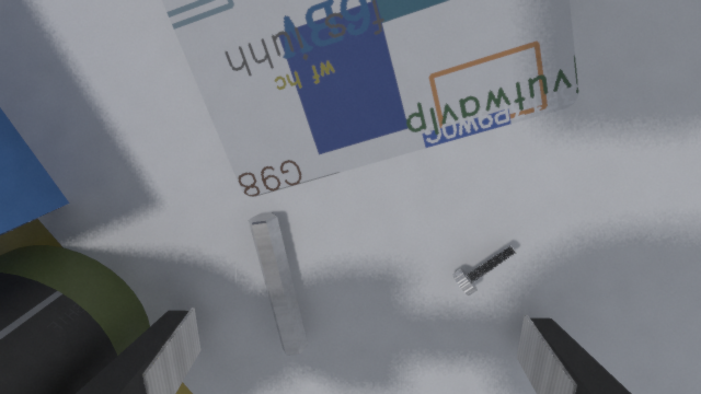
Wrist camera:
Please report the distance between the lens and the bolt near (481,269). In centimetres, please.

9.7 cm.

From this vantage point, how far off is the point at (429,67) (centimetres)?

8.4 cm.

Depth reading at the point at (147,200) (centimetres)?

9.9 cm.

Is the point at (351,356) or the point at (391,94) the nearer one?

The point at (391,94).

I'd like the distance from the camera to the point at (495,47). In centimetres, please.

8.2 cm.

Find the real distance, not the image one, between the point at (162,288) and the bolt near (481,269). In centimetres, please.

9.2 cm.

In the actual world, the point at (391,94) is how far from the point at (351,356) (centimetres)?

8.0 cm.

